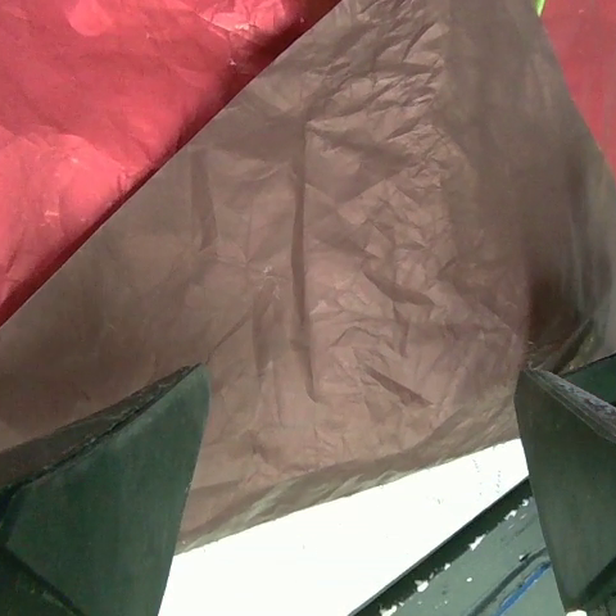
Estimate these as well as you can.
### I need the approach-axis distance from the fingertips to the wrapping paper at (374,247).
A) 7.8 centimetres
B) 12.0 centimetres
A)

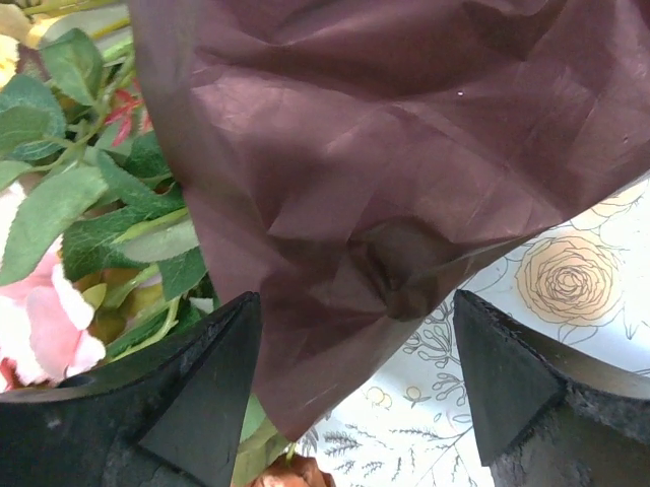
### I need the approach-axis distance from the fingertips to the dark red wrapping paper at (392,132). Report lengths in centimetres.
2.1 centimetres

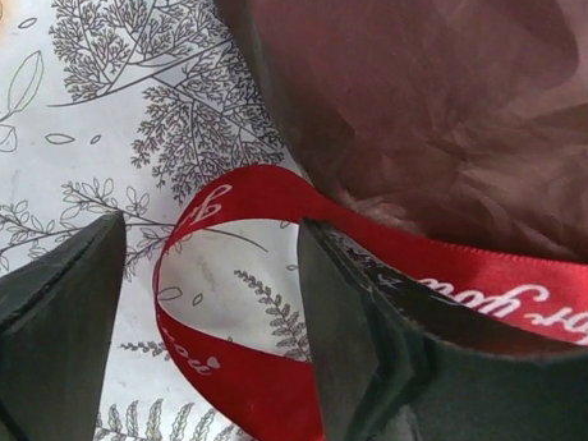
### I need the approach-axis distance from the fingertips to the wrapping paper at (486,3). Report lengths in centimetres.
0.9 centimetres

